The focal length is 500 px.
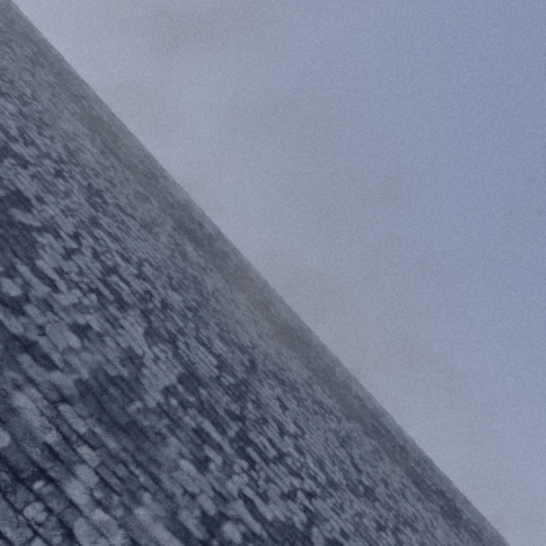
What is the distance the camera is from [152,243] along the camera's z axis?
10.3 metres

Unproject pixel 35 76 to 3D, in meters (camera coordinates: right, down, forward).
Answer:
(-5.10, -4.30, 12.06)

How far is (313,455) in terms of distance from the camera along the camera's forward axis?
8.68 m

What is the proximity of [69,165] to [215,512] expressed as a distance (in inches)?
277

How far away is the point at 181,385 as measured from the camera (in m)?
7.64

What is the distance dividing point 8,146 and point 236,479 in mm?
6549

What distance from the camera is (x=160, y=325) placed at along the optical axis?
331 inches

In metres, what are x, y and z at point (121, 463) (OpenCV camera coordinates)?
(-1.64, 2.13, 5.81)

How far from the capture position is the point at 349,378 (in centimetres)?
1199

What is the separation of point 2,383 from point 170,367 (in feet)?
8.37

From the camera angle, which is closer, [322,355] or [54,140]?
[54,140]

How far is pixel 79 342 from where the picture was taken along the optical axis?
6797 mm

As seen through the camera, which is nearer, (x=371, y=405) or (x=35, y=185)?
(x=35, y=185)

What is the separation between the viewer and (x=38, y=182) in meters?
8.91

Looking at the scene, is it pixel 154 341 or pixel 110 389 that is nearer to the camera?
pixel 110 389

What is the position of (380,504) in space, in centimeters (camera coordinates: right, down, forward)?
(202, 432, 902)

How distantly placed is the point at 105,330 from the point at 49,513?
2.89 meters

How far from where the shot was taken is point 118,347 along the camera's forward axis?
286 inches

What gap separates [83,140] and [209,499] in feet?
27.2

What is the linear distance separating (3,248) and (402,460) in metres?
8.94

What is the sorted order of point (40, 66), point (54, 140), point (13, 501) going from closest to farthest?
point (13, 501) < point (54, 140) < point (40, 66)

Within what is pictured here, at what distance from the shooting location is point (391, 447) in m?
11.3

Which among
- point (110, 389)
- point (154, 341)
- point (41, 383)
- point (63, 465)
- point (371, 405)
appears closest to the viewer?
point (63, 465)
